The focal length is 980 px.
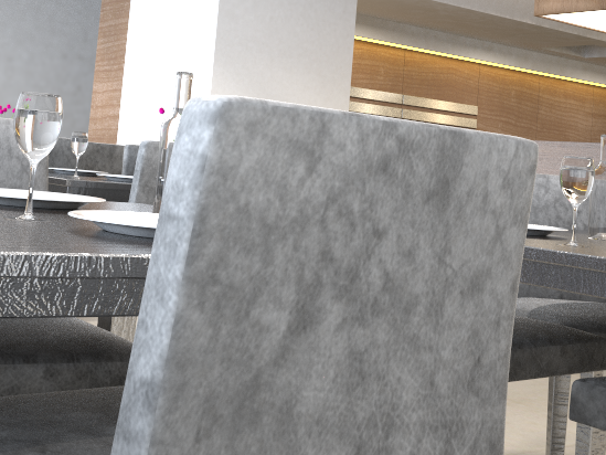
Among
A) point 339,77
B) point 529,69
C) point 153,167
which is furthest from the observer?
point 529,69

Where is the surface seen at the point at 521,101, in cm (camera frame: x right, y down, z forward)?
(234, -136, 1056)

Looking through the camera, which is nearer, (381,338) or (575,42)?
(381,338)

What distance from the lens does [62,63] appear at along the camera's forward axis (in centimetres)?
1065

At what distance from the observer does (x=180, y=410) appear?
0.66 meters

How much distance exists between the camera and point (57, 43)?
10.6 meters

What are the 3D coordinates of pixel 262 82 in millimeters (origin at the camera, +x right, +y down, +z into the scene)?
(-285, -1019, 6841)

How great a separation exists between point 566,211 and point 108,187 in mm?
1238

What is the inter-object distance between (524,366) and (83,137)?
1.64m

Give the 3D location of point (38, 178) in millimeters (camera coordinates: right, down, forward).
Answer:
(-464, -84, 1694)

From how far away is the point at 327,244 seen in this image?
2.35 ft

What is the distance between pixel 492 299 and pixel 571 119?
10.7 meters

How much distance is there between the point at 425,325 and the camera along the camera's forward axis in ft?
2.67

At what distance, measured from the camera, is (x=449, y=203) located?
803 mm

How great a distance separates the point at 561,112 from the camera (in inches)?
433

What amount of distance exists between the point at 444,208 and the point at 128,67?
275 inches

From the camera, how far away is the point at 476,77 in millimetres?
10095

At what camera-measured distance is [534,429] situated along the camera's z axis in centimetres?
314

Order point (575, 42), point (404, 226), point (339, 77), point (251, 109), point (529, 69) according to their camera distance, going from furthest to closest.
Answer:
point (529, 69)
point (575, 42)
point (339, 77)
point (404, 226)
point (251, 109)

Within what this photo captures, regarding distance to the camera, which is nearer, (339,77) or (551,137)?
(339,77)

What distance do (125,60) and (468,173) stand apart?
277 inches

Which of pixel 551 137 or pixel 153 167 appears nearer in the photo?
pixel 153 167

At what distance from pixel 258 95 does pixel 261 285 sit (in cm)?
623
